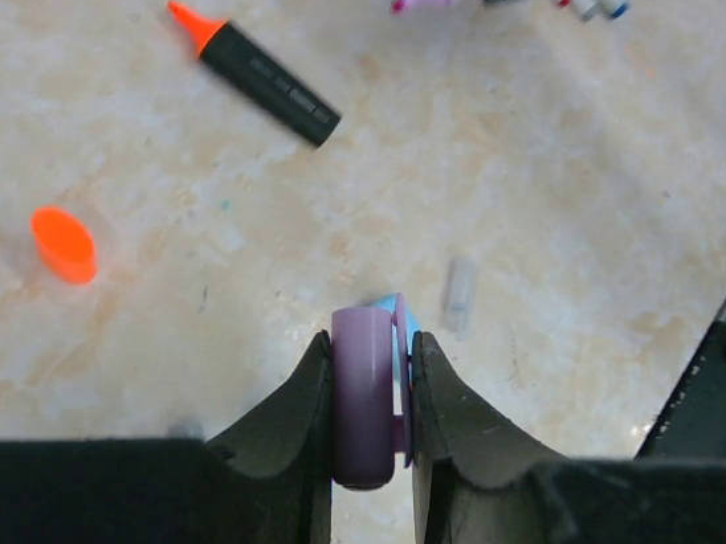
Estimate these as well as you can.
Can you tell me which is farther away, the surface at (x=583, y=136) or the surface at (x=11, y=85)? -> The surface at (x=583, y=136)
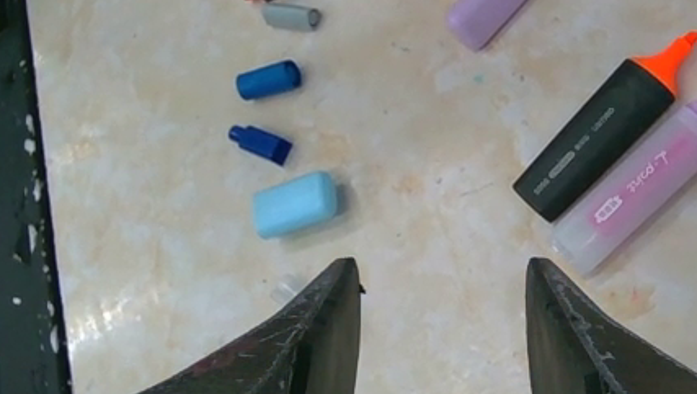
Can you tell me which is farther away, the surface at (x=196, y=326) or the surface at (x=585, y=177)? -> The surface at (x=196, y=326)
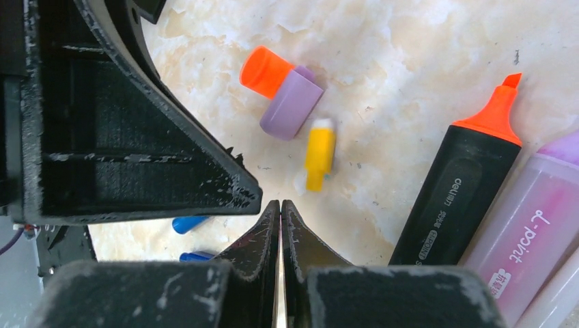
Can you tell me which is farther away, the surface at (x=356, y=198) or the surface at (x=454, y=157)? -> The surface at (x=356, y=198)
